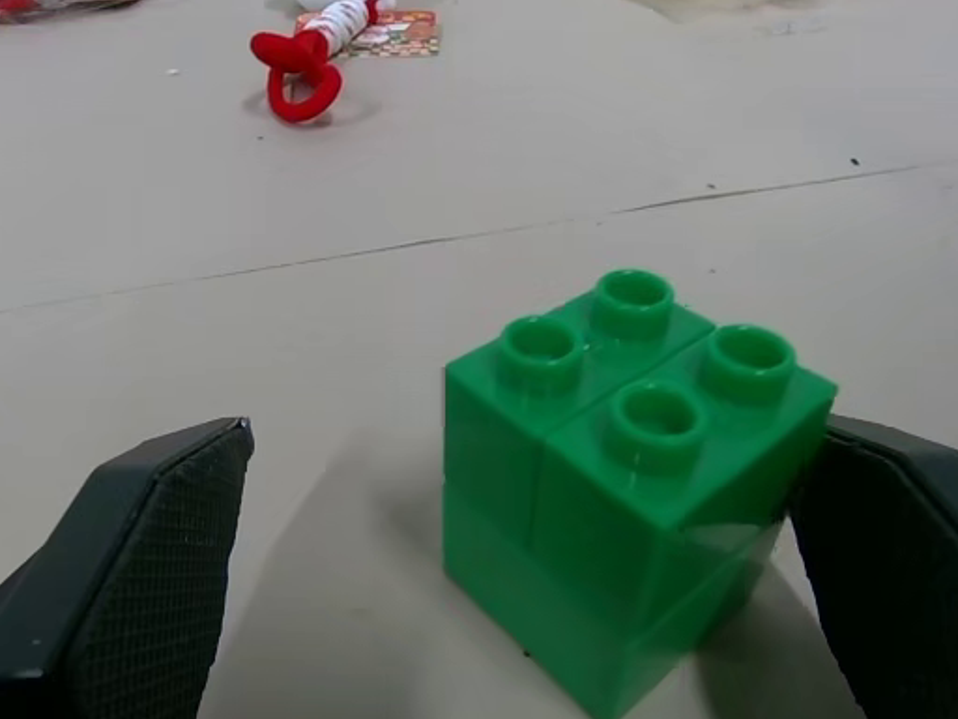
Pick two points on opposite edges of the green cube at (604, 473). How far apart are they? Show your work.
True size ≈ 4.8 cm
Edge pixels: (477, 602), (749, 326)
Apparent size = √((749 - 477)² + (602 - 326)²) = 388 px
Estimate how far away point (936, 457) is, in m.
0.073
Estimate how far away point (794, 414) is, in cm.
7.5
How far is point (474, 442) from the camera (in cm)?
8.2
